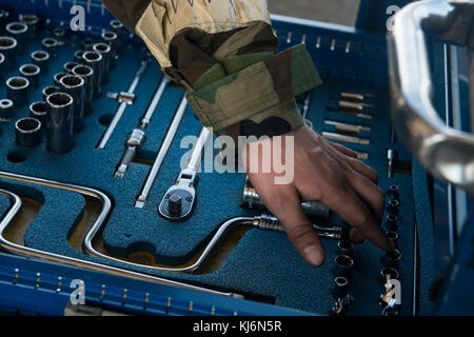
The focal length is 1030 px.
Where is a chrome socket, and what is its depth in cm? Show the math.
Pixel: (60, 123)
Opposite edges: (59, 93), (60, 153)
Span in pixels = sqrt((60 - 59)^2 + (153 - 93)^2) = 60 px
Physical span: about 6.4 cm
Depth = focal length * physical span / span in pixels = 1030 * 6.4 / 60 = 109.9 cm
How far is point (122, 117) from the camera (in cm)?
117.2
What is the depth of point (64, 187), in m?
1.065
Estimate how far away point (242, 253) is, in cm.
100.8
